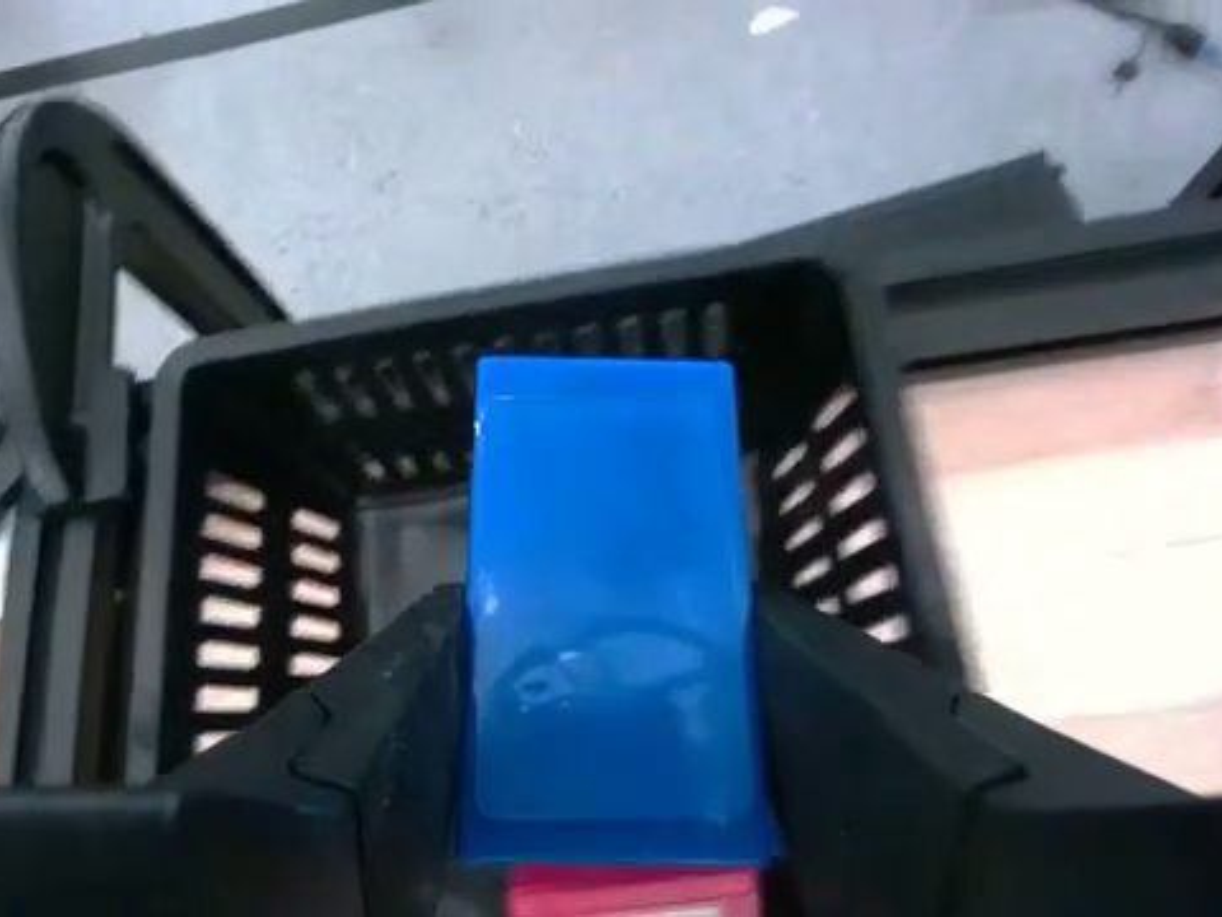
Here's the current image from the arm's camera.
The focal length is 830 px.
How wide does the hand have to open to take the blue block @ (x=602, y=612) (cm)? 3.2 centimeters
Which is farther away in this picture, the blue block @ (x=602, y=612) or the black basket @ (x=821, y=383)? The black basket
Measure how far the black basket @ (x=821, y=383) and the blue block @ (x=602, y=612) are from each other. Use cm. 5.4 centimeters
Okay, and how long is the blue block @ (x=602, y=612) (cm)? 6.0 centimeters
